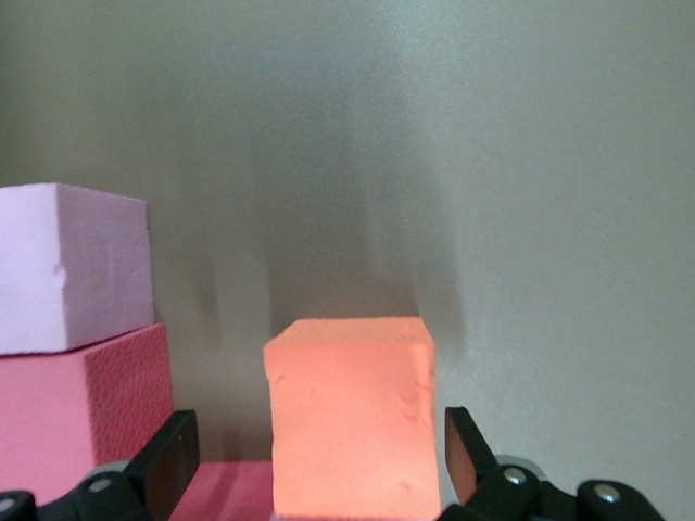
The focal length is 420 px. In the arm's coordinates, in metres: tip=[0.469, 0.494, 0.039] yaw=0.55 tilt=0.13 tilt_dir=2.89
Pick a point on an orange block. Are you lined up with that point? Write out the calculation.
Orange block: pixel (354, 417)
Where the gripper would land: (322, 415)
Gap right in the image ≈ 0.015 m
Gap up in the image ≈ 0.007 m
Image right, in the arm's axes = (cos(yaw), sin(yaw)) = (cos(0.55), sin(0.55)) = (0.853, 0.523)
Image up, in the arm's axes = (-sin(yaw), cos(yaw)) = (-0.523, 0.853)
Move = gap right × image right + gap up × image up = 0.015 × (0.853, 0.523) + 0.007 × (-0.523, 0.853) = (0.009, 0.014) m
New position = tip + move = (0.469, 0.494) + (0.009, 0.014) = (0.478, 0.508) m
Length of the move = √(0.009² + 0.014²) = 0.017 m
Lined up (within 0.02 m)? 0.017 < 0.02, so yes
